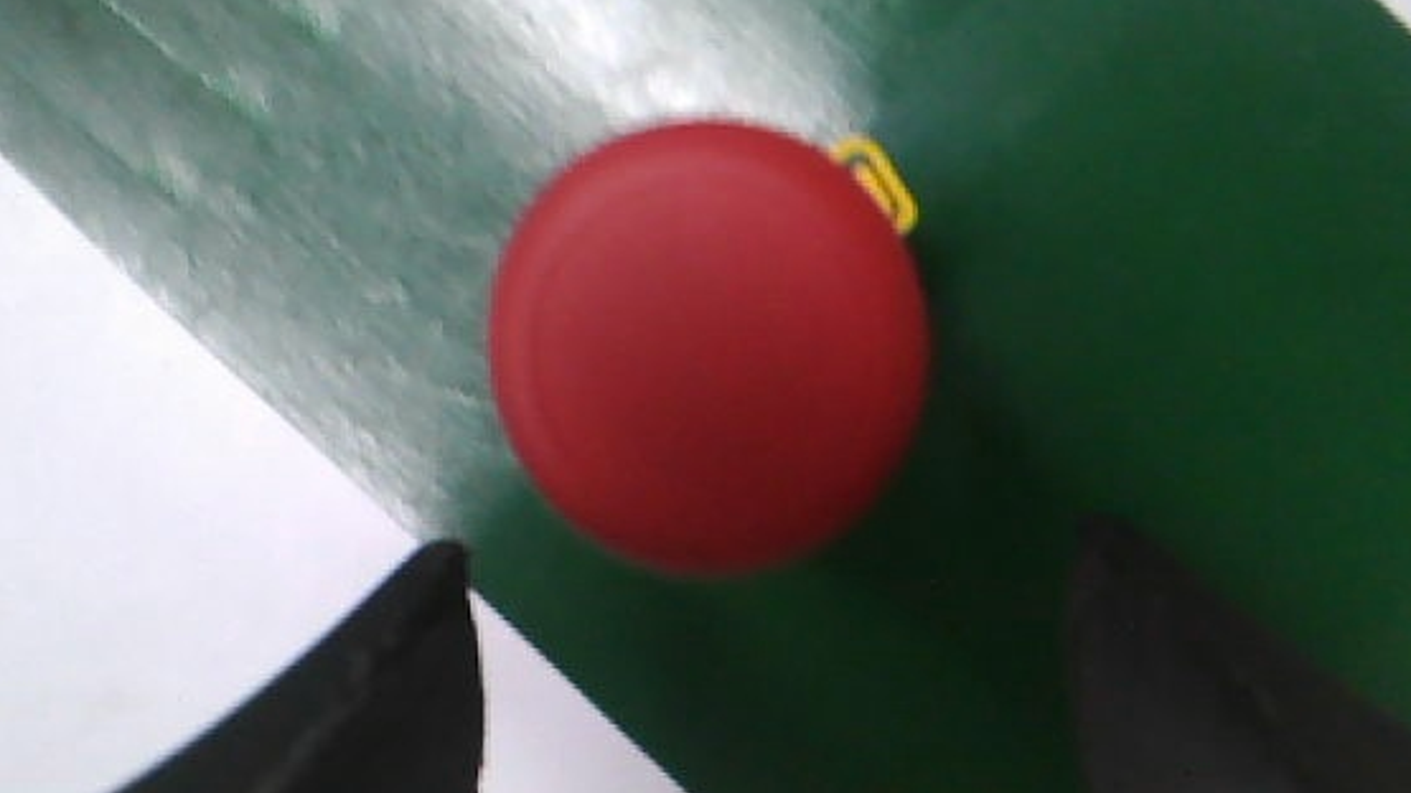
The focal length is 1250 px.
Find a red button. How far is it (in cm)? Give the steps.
Location: (708, 308)
Opposite edges: (709, 123), (709, 573)
Apparent span = 573 - 123 = 450 px
Real span: about 4.5 cm
Distance = focal length * real span / apparent span = 1250 * 4.5 / 450 = 12.5 cm
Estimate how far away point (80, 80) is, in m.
0.178
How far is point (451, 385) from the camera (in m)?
0.180
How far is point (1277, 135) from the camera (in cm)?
17.5
